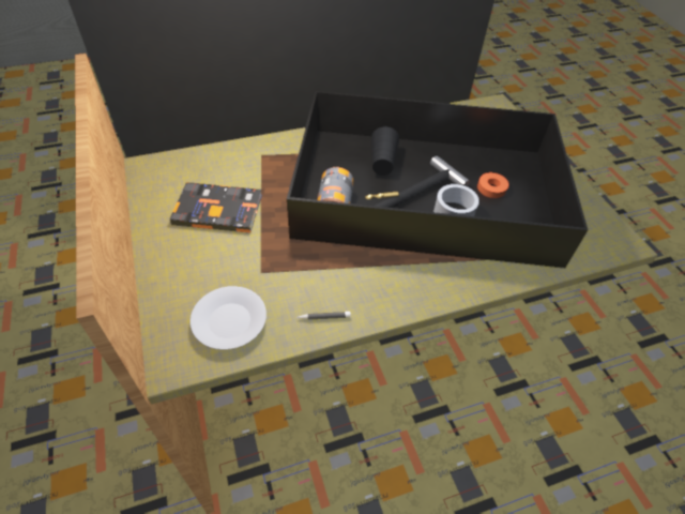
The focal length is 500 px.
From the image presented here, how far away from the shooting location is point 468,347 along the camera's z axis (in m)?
1.766

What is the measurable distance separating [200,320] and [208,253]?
0.179 metres

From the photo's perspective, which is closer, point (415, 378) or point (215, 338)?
point (215, 338)

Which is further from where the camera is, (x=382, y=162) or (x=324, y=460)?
(x=324, y=460)

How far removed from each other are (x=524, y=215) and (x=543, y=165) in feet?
0.621

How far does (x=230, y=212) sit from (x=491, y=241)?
0.569m

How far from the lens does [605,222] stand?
1.176m

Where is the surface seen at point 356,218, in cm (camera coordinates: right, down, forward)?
(3.0, -7.8, 103.4)

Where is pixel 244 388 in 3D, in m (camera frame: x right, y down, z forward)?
(-0.319, 0.427, 1.638)

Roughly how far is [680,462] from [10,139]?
9.893ft

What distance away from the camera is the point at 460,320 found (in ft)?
6.028

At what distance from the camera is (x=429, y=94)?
5.418 ft

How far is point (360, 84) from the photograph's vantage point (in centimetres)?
153.3

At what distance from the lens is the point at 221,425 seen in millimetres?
1555

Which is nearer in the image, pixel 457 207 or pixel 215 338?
pixel 215 338

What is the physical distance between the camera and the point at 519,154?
1.322 m

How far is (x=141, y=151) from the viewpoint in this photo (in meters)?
1.461
